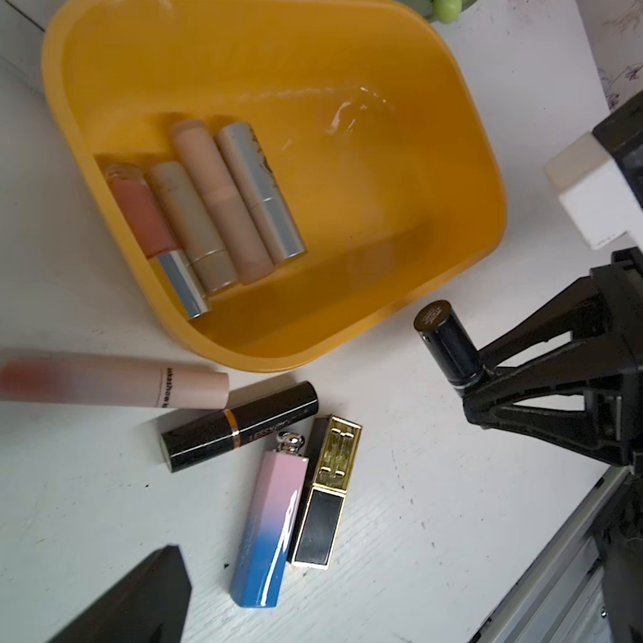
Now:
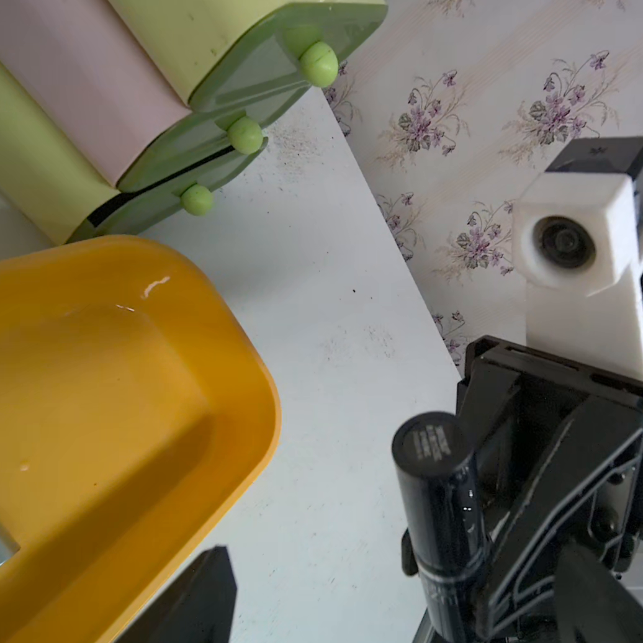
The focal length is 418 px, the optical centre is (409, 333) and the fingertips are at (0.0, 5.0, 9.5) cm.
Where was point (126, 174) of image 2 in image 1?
out of view
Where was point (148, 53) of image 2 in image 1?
out of view
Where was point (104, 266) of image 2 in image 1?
[382, 34]
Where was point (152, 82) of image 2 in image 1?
out of view
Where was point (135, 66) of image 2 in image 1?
out of view
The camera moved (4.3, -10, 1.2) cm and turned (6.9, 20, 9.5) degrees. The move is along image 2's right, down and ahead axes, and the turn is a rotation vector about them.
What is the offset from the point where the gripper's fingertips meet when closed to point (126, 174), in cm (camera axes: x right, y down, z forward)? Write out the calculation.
Match in image 1: out of view, so can't triangulate
Depth by eye ≈ 23.2 cm
Right of the camera ≈ -15.7 cm
Down from the camera ≈ -8.2 cm
From the fingertips = (right, down, depth) - fingertips = (-15.7, -8.2, 23.2) - (0.0, 5.0, 9.5) = (-15.7, -13.2, 13.7) cm
Between the fingers? no
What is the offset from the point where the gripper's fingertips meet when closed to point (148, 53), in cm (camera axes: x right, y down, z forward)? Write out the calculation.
Match in image 1: out of view, so can't triangulate
Depth by eye ≈ 20.3 cm
Right of the camera ≈ -12.7 cm
Down from the camera ≈ -12.7 cm
From the fingertips = (right, down, depth) - fingertips = (-12.7, -12.7, 20.3) - (0.0, 5.0, 9.5) = (-12.7, -17.7, 10.8) cm
Between the fingers? no
